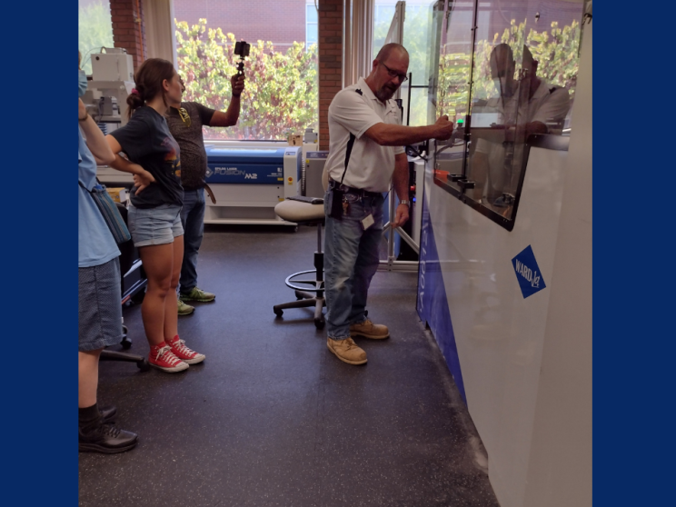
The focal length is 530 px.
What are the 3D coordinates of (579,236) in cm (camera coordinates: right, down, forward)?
(42, -3, 91)

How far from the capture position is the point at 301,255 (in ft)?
15.0

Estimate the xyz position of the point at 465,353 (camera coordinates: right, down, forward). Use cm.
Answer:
(49, 39, 203)

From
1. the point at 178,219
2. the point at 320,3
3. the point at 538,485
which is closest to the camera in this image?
the point at 538,485

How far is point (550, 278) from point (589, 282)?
1.15 ft

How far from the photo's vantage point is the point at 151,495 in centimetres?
164

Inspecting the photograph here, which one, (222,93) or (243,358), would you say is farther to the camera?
(222,93)

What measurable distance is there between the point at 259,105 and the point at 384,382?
5109 mm

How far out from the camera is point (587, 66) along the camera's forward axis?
2.73 ft

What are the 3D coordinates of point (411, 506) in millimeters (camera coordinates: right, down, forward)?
(223, 771, 1602)

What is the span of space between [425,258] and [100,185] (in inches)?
68.5

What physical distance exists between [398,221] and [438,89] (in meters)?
0.75

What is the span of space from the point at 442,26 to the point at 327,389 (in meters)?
1.83

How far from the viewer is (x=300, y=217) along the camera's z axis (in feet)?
9.88

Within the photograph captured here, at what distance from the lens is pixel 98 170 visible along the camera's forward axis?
342 centimetres

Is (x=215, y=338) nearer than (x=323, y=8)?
Yes

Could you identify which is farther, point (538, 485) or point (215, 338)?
point (215, 338)

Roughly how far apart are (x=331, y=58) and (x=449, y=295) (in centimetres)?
449

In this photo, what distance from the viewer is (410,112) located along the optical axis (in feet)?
11.2

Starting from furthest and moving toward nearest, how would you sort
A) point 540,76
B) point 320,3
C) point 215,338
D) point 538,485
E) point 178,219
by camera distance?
point 320,3 → point 215,338 → point 178,219 → point 540,76 → point 538,485

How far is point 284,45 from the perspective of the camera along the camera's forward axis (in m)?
6.61

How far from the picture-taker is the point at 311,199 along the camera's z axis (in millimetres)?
3142

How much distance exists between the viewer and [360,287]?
2.79m
